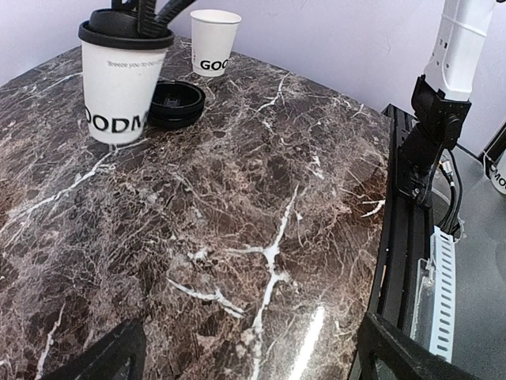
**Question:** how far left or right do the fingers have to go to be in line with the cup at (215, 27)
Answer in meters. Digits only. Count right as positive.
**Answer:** -0.054

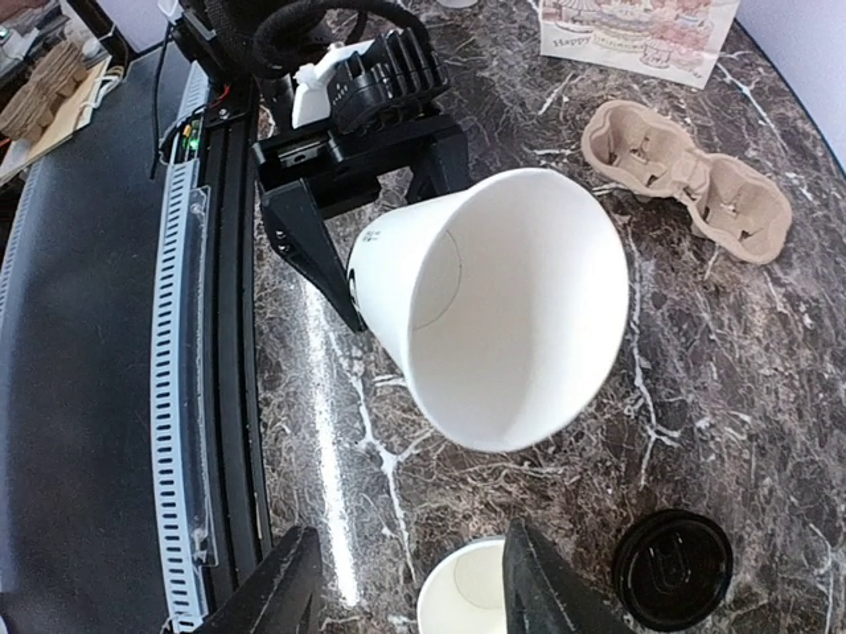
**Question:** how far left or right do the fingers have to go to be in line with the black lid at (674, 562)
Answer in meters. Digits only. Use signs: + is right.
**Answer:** 0.194

